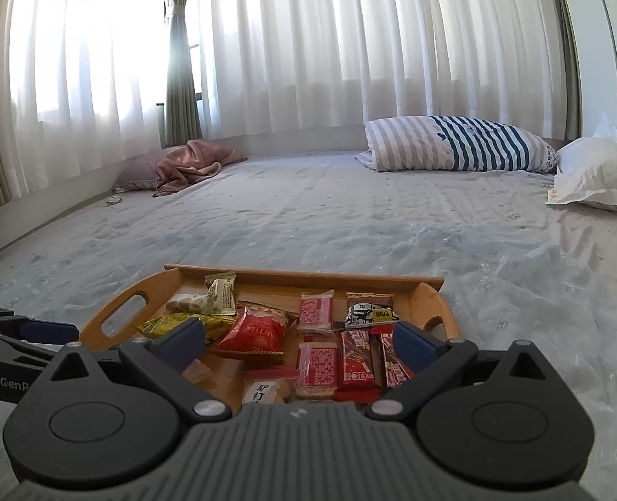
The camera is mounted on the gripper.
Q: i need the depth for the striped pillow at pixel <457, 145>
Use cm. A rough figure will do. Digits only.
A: 106
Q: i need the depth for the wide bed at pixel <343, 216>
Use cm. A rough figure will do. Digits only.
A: 63
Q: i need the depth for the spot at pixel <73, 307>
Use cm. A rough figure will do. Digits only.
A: 33
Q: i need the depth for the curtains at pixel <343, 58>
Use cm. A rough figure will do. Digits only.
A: 139
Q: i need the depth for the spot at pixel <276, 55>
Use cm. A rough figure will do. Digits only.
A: 145
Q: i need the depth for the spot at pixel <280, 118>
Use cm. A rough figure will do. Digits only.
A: 160
